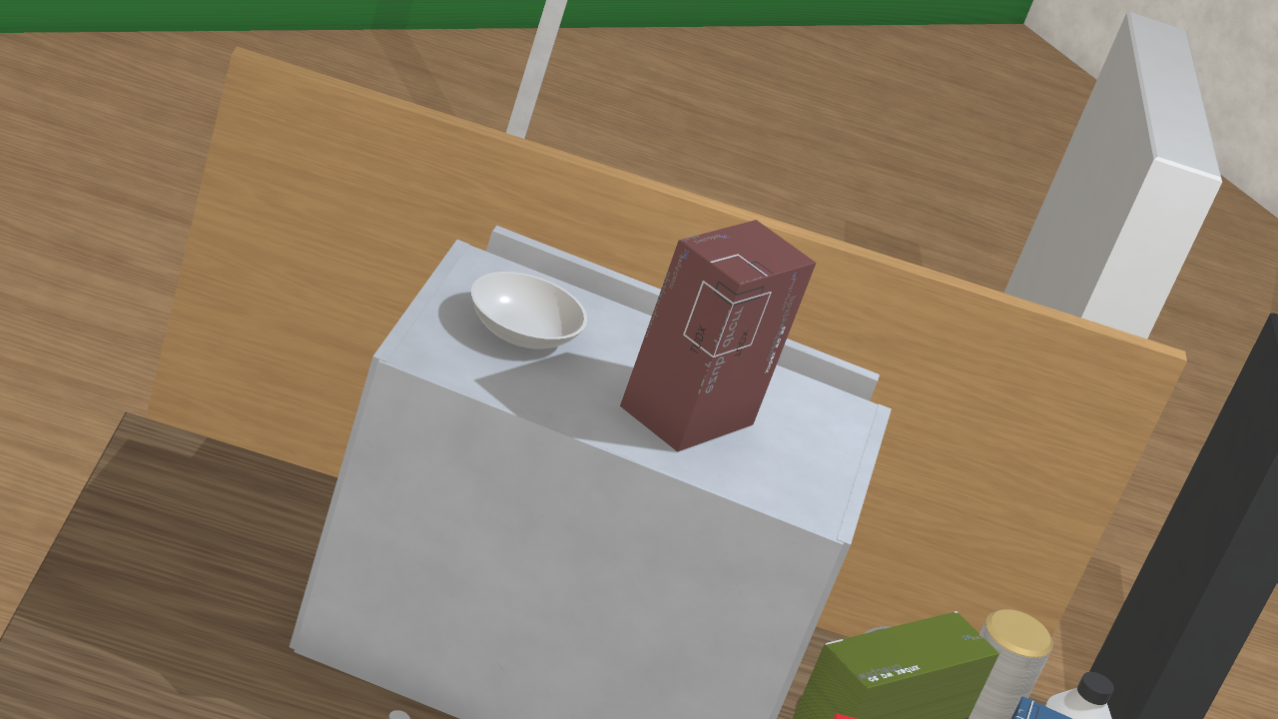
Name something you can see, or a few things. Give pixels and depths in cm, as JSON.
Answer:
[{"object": "box", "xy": [716, 334], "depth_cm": 194.8}]

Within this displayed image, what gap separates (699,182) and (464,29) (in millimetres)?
626

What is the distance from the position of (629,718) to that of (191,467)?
51.3cm

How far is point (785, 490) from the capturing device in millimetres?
2003

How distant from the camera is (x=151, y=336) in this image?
370.8 cm

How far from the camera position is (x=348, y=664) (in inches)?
83.85

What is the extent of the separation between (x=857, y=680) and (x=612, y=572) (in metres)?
0.217

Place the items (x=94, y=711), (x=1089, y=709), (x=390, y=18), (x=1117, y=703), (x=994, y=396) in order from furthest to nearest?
(x=390, y=18) → (x=1117, y=703) → (x=994, y=396) → (x=1089, y=709) → (x=94, y=711)

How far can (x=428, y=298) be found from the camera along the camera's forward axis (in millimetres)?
2089

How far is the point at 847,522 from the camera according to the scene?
78.31 inches

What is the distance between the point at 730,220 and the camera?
242.2cm

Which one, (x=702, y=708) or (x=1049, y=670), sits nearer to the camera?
(x=702, y=708)

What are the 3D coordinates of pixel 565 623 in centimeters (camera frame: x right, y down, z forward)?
(-6.1, 22.0, 205.8)

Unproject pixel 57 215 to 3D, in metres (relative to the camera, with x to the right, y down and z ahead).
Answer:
(-0.923, -0.229, 3.915)

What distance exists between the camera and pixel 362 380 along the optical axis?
2.557 m

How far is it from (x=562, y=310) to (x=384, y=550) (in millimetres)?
254

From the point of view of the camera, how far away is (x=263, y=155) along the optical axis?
2.439m

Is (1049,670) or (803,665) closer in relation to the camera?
(803,665)
